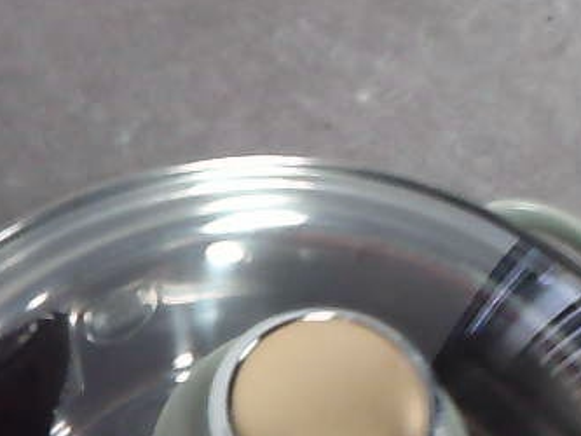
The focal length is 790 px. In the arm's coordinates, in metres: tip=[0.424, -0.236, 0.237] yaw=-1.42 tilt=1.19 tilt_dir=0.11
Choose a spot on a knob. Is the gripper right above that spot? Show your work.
Knob: pixel (328, 424)
Going straight down, the gripper lands at: (324, 417)
Offset right in the picture ≈ 0.002 m
Offset up in the picture ≈ -0.001 m
Picture right, in the arm's axes = (cos(yaw), sin(yaw)) = (cos(-1.42), sin(-1.42)) = (0.150, -0.989)
Picture up, in the arm's axes = (-sin(yaw), cos(yaw)) = (0.989, 0.150)
Move = offset right × picture right + offset up × picture up = 0.002 × (0.150, -0.989) + (-0.001) × (0.989, 0.150) = (-0.001, -0.002) m
New position = tip + move = (0.424, -0.236) + (-0.001, -0.002) = (0.423, -0.238) m
Distance to move = √((-0.001)² + (-0.002)²) = 0.002 m
Lined up (within 0.02 m)? 0.002 < 0.02, so yes
